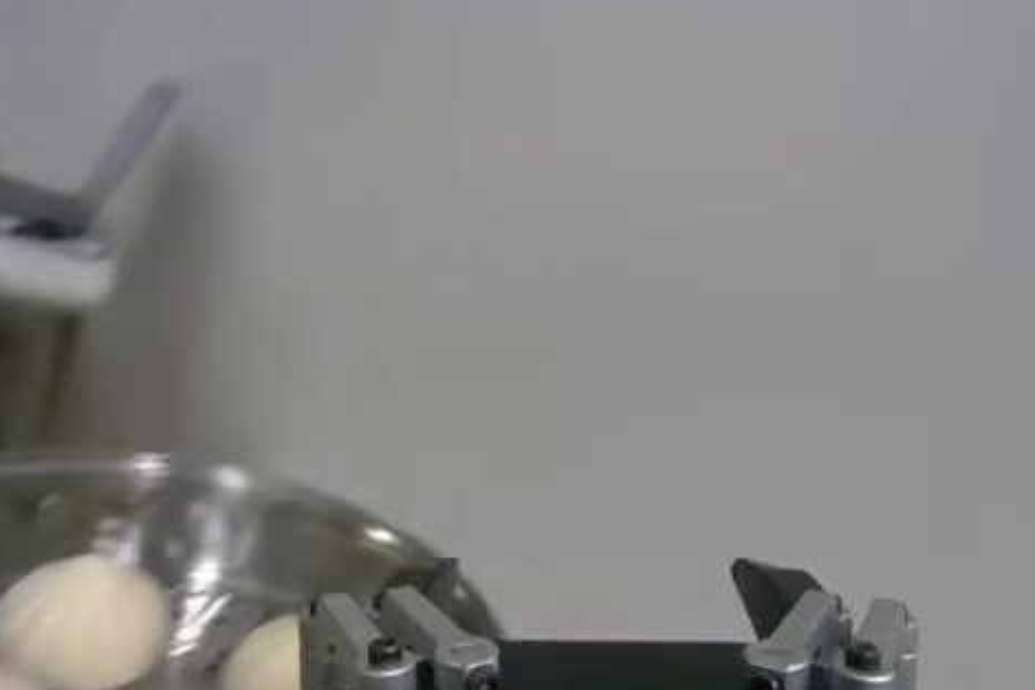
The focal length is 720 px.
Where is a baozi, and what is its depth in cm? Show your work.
Pixel: (73, 622)
Opposite edges: (14, 584), (151, 665)
Size in the image = sqrt((151 - 14)**2 + (665 - 584)**2) = 159 px
Actual size ~ 7.8 cm
Distance = focal length * actual size / size in the image = 720 * 7.8 / 159 = 35.3 cm
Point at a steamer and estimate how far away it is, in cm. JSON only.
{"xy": [181, 490], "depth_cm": 44.3}
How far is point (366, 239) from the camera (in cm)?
87.3
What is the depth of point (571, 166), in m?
0.66
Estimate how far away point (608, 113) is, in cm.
63.4
